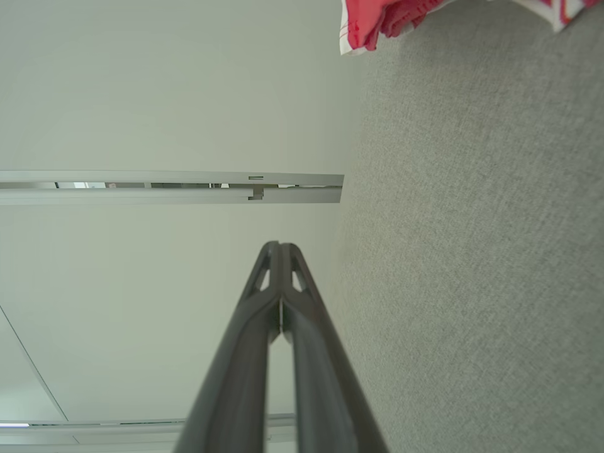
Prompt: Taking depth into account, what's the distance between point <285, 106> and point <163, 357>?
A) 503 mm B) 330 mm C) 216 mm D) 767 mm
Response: D) 767 mm

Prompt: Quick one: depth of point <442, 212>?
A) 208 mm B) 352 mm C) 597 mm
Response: A) 208 mm

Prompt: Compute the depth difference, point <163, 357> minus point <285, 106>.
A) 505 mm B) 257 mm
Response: B) 257 mm

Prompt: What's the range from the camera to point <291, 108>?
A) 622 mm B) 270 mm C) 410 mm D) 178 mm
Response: A) 622 mm

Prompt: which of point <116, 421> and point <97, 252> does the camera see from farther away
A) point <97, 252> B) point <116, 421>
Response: B) point <116, 421>

